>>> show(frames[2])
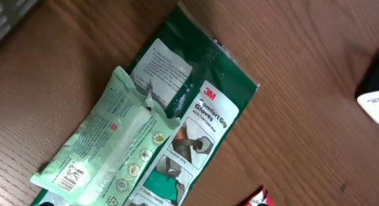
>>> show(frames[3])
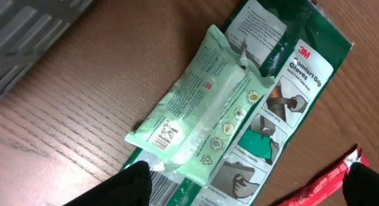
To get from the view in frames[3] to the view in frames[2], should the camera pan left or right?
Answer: right
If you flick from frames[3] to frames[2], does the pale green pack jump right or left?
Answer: left
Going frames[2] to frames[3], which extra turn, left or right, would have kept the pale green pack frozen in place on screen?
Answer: right
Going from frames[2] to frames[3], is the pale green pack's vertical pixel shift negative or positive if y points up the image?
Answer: positive
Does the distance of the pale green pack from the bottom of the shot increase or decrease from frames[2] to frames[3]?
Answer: increase
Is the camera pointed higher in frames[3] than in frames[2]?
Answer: no
